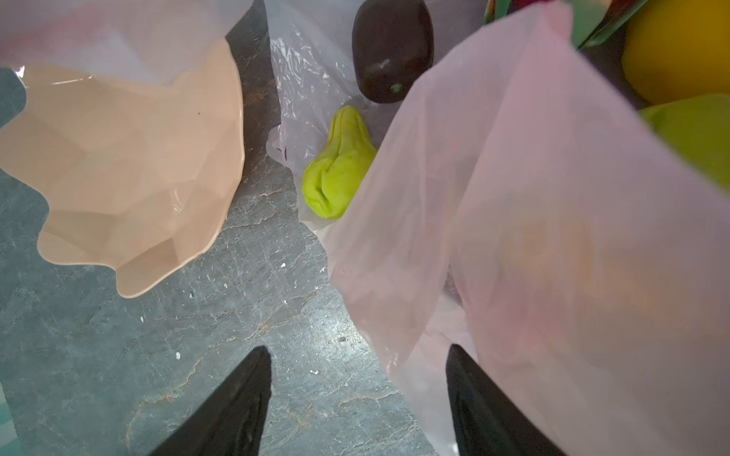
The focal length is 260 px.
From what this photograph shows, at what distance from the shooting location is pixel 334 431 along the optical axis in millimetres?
253

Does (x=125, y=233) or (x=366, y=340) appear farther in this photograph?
(x=125, y=233)

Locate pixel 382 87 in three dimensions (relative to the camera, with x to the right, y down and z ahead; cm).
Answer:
(1.6, -8.5, 17.7)

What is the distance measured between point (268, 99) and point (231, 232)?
0.413 ft

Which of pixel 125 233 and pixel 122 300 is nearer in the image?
pixel 125 233

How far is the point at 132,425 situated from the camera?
0.318 m

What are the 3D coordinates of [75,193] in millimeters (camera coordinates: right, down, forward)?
(-277, -23, 249)

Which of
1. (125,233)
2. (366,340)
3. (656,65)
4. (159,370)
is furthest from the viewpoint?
(159,370)

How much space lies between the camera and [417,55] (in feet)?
0.520

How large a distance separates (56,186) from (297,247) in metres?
0.238

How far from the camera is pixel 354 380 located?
0.796 feet

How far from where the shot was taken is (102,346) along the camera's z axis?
31.7 cm

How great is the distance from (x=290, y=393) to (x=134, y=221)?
8.82 inches

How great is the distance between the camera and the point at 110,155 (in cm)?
26.0

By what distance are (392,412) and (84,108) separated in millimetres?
406

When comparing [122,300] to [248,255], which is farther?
[122,300]

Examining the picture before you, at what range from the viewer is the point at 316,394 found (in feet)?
0.831

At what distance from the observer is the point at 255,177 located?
9.61 inches

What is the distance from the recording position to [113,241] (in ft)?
0.789

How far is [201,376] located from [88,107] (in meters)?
0.285

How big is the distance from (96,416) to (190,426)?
1.487ft

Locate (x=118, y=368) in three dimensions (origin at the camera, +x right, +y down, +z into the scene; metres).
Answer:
(-0.297, 0.173, 0.314)

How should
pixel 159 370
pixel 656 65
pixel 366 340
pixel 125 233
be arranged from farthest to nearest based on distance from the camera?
pixel 159 370, pixel 125 233, pixel 366 340, pixel 656 65
